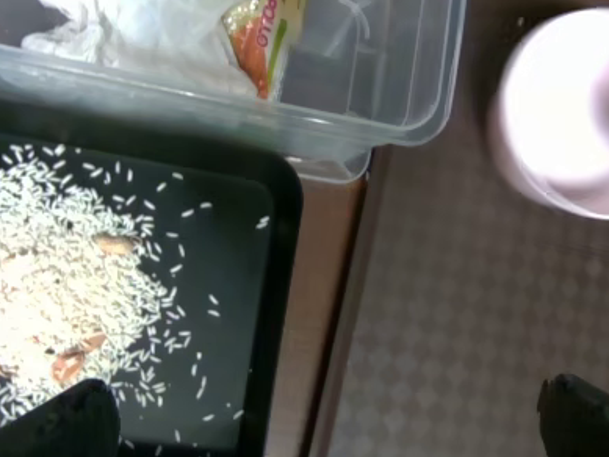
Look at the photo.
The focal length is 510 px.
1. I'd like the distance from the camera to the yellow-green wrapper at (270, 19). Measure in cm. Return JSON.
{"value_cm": 27.9}
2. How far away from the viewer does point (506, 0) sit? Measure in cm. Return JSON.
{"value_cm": 35.2}
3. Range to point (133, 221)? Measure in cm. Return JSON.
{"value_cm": 29.3}
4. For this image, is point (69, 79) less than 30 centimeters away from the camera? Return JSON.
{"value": true}
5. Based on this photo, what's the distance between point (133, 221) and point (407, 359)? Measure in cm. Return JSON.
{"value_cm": 18.5}
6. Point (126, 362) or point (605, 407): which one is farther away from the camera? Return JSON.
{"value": "point (126, 362)"}
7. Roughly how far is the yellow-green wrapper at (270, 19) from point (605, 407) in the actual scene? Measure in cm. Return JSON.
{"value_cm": 25.6}
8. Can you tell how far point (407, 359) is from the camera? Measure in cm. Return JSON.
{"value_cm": 31.7}
